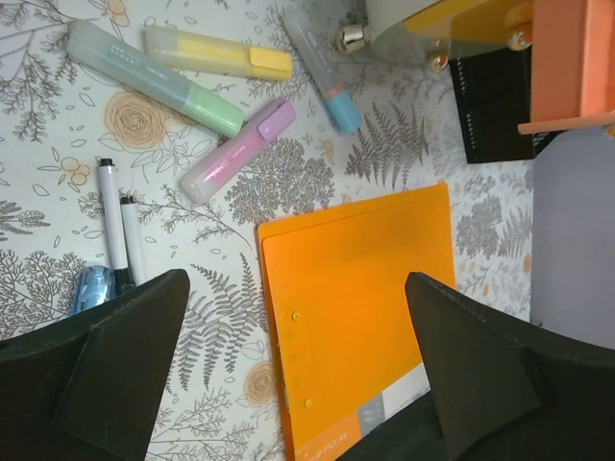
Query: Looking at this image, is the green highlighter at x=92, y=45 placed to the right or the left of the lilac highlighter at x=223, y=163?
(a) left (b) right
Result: a
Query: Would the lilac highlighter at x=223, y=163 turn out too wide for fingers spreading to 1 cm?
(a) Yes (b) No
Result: a
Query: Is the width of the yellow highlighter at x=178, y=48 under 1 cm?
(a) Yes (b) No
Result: b
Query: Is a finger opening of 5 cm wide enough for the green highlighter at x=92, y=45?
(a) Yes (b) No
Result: a
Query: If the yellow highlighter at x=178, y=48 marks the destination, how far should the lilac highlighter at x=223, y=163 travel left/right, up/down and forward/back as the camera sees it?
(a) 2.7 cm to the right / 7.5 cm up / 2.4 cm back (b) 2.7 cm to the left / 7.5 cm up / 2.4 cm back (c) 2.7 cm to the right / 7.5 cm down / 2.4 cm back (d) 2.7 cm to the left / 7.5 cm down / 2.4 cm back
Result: b
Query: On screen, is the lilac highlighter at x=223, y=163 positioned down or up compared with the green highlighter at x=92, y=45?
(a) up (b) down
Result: b
